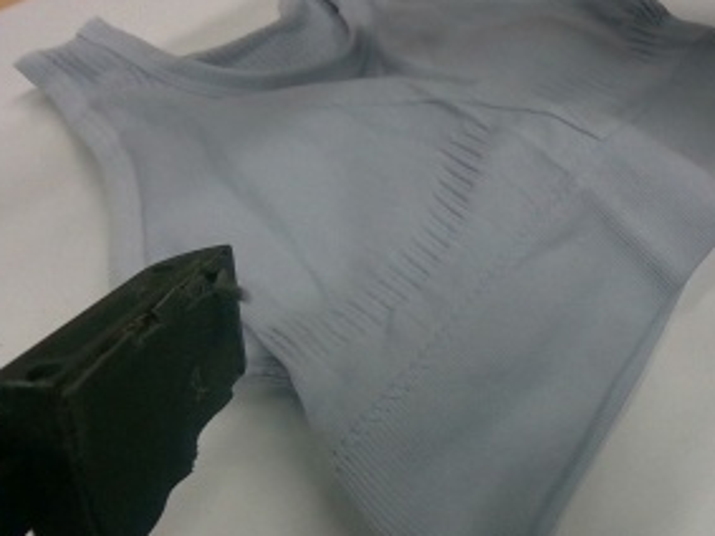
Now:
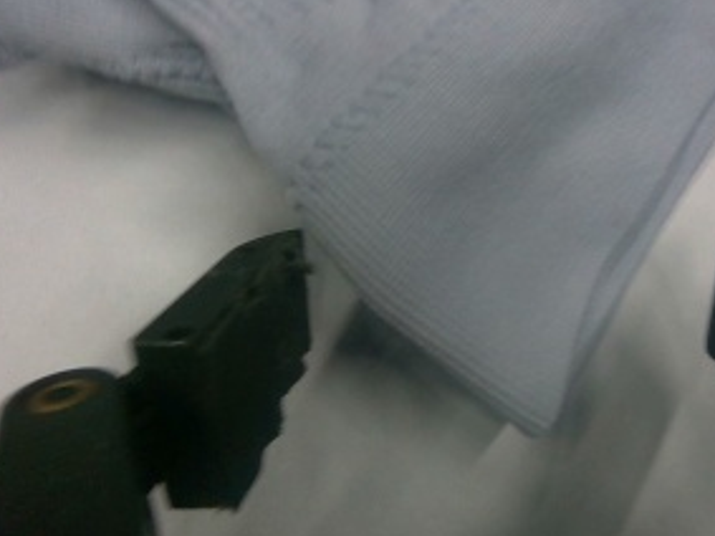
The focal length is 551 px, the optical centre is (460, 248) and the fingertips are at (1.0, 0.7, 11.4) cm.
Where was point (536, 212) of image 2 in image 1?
[491, 467]
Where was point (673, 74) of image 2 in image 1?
[590, 358]
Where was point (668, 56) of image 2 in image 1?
[586, 346]
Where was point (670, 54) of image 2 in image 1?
[588, 344]
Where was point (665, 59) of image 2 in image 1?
[584, 348]
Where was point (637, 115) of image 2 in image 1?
[565, 390]
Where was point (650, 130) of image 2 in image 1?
[575, 399]
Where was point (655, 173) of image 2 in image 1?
[578, 430]
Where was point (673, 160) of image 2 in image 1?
[593, 418]
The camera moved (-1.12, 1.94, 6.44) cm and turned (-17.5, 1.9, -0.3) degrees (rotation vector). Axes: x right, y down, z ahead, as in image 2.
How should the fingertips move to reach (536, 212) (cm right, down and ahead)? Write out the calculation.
Match in image 1: (491, 467)
Lens distortion: small
With the camera's turn undone = (491, 467) rotated by (17.5, -1.9, 0.3) degrees = (470, 288)
Parallax in y = 288 - 212 = 76 px
Pixels from centre = 288 - 248 = 40 px
Depth = (focal length × move down - pixels from centre × move ahead) / parallax = (551 × 1.94 - 40 × 6.44) / 76 = (1068.94 - 257.6) / 76 = 811.34 / 76 = 10.7 cm
Right of the camera = (x - centre x) × depth / focal length = (536 - 460) × 10.7 / 551 = 1.5 cm
Down from the camera = (y - centre y) × depth / focal length = (212 - 248) × 10.7 / 551 = -0.7 cm
From the fingertips = (right, down, depth) - fingertips = (1.5, -0.7, 10.7) - (1.0, 0.7, 11.4) = (0.5, -1.4, -0.7) cm
Between the fingers? maybe
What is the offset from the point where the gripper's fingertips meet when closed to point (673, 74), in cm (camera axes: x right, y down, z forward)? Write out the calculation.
Match in image 1: (590, 358)
Lens distortion: small
With the camera's turn undone = (590, 358) rotated by (17.5, -1.9, 0.3) degrees = (569, 188)
Parallax in y = 188 - 74 = 114 px
Pixels from centre = 188 - 248 = -60 px
Depth = (focal length × move down - pixels from centre × move ahead) / parallax = (551 × 1.94 - (-60) × 6.44) / 114 = (1068.94 - (-386.4)) / 114 = 1455.34 / 114 = 12.8 cm
Right of the camera = (x - centre x) × depth / focal length = (673 - 460) × 12.8 / 551 = 4.9 cm
Down from the camera = (y - centre y) × depth / focal length = (74 - 248) × 12.8 / 551 = -4.0 cm
From the fingertips = (right, down, depth) - fingertips = (4.9, -4.0, 12.8) - (1.0, 0.7, 11.4) = (3.9, -4.7, 1.4) cm
Between the fingers? no
